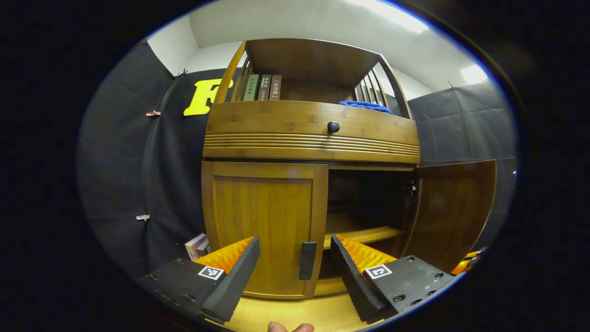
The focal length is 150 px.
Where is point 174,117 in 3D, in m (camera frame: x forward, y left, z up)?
(0.627, 0.726, 0.350)

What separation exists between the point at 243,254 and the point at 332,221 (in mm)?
436

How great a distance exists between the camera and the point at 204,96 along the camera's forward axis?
2.230 ft

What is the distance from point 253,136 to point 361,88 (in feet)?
2.387

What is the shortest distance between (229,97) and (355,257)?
0.939 m

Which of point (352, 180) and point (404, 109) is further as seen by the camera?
point (352, 180)

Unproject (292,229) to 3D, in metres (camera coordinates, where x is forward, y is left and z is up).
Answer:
(0.303, 0.003, -0.154)

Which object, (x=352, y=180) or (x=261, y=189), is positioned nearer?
(x=261, y=189)

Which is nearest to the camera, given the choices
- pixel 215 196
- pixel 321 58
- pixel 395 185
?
pixel 215 196

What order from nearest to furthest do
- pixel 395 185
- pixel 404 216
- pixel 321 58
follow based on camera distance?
pixel 404 216, pixel 395 185, pixel 321 58

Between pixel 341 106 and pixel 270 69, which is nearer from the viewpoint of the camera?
pixel 341 106

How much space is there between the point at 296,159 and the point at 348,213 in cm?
41.1

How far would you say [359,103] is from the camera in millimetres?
406

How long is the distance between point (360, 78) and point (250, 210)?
88.6 cm

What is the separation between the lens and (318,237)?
305 millimetres

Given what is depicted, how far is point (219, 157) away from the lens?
11.44 inches

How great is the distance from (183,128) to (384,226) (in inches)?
42.34

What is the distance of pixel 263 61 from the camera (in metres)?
0.522

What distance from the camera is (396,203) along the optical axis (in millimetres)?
381

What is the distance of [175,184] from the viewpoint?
2.061 feet

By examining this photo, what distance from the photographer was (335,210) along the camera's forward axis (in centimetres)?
61.0

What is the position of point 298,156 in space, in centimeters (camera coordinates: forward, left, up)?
(30.1, -1.0, 2.7)

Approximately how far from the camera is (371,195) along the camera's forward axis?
54.4 cm
